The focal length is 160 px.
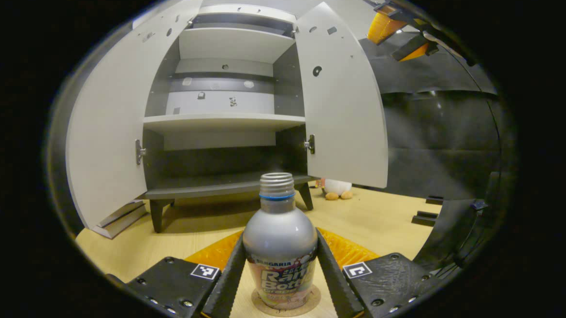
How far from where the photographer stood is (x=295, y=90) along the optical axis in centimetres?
50.4

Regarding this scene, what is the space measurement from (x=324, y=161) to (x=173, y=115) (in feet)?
1.29

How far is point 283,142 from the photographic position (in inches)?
23.49

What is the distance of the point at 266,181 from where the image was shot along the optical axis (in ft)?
0.37

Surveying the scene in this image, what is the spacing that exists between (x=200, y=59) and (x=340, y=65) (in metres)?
0.63

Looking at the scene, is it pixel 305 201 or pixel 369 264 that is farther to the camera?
pixel 305 201

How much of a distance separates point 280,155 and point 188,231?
45.4 centimetres

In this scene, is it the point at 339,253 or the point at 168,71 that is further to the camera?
the point at 168,71

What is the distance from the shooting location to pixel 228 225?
0.37 meters

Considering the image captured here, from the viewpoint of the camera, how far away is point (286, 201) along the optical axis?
0.11m

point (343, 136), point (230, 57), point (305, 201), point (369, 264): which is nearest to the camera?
point (369, 264)

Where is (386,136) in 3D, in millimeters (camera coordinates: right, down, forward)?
(195, -49, 241)

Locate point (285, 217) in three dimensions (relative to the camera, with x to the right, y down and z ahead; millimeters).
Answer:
(2, 50, 109)

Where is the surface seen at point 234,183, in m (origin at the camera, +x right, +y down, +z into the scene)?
(-0.132, 0.077, 0.402)

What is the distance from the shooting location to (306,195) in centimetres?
46.6

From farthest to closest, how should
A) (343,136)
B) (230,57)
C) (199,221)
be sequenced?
(230,57) → (199,221) → (343,136)

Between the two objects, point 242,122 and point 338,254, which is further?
point 242,122

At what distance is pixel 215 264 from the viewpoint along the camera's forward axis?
76 mm

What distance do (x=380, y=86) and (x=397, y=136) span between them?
40.4 centimetres

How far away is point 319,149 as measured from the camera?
1.327 feet

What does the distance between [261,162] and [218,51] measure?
627mm

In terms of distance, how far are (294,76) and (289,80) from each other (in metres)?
0.04

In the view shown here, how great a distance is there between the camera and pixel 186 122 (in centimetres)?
32.5
